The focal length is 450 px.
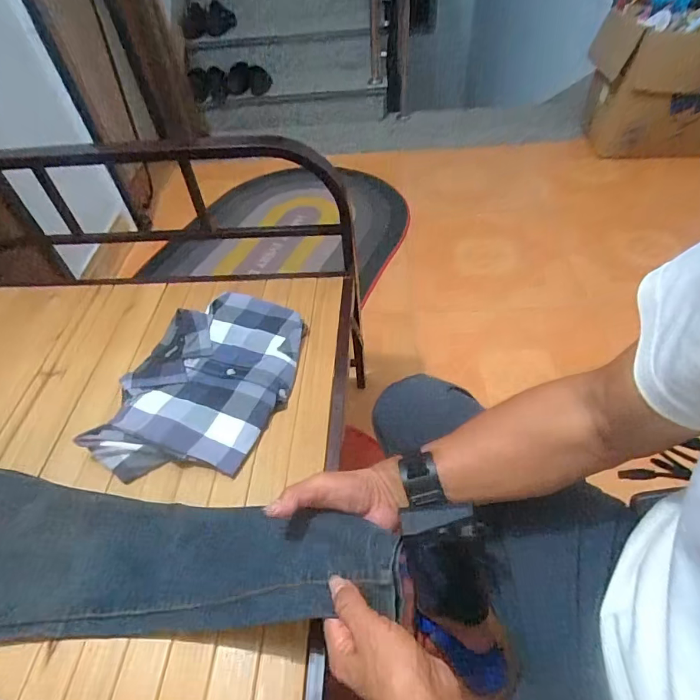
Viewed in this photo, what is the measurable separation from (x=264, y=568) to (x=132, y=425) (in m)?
0.324

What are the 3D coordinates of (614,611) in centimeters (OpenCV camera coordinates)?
(21.8, 21.6, 37.4)

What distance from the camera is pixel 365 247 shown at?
1.592 m

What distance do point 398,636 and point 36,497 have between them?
506 millimetres

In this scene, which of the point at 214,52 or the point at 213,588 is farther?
the point at 214,52

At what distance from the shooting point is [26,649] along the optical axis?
0.499 m

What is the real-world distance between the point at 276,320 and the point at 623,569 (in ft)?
1.903

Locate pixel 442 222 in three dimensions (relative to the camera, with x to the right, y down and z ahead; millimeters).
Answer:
(324, -448, 1592)

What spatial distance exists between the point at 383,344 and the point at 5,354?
84.4cm

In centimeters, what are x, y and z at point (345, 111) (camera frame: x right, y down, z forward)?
(-1.9, -103.0, 195.5)

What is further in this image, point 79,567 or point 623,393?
point 79,567

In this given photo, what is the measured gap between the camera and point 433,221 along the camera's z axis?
5.197 ft

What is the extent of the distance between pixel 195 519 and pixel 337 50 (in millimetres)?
2048

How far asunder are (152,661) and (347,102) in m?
1.993

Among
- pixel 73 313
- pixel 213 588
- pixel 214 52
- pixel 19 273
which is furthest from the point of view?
pixel 214 52

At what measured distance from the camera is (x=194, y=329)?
78.1 centimetres

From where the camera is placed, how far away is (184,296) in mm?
868

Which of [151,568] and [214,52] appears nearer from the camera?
[151,568]

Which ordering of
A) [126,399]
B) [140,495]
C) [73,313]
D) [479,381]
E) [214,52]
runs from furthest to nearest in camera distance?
[214,52], [479,381], [73,313], [126,399], [140,495]

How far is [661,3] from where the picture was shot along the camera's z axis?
1777 mm

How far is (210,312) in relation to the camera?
2.662ft

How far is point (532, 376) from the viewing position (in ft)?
3.981
